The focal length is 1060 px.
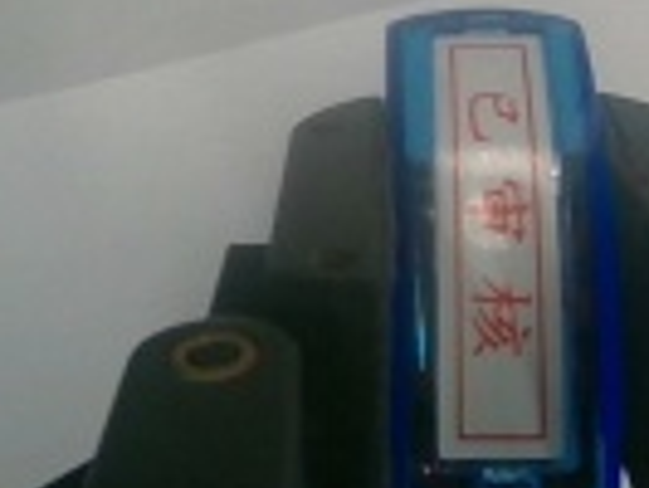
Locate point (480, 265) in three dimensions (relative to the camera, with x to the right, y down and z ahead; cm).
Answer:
(1.2, 0.1, 7.7)

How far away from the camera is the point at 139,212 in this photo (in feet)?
0.49

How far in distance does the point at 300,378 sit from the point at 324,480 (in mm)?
11

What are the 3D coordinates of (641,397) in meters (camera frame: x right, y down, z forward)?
(0.023, 0.011, 0.078)

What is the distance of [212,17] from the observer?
15.8 cm

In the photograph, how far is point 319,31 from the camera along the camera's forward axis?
0.513 feet

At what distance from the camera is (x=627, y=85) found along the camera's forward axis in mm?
152

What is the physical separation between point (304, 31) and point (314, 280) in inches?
3.52

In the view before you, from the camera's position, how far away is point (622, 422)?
80mm

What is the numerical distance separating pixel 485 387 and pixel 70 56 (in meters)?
0.10

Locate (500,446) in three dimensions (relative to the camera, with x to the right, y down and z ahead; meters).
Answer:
(0.013, 0.015, 0.079)

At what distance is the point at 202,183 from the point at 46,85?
0.03 m

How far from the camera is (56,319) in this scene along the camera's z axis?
0.473ft

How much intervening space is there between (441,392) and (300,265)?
0.048 feet

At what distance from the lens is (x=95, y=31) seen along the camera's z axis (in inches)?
6.21

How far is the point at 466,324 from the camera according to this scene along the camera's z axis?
0.08 metres

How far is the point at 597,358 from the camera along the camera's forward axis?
0.260 ft

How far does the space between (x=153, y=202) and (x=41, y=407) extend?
30 mm
